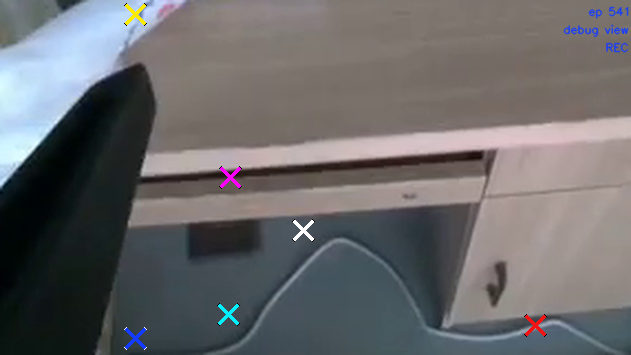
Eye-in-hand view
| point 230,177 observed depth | 21.4 inches. |
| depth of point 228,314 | 44.3 inches. |
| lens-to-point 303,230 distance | 46.2 inches. |
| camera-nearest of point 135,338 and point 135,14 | Point 135,14. |
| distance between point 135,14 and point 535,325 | 34.4 inches. |
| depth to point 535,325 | 43.1 inches. |
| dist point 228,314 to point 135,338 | 5.6 inches. |
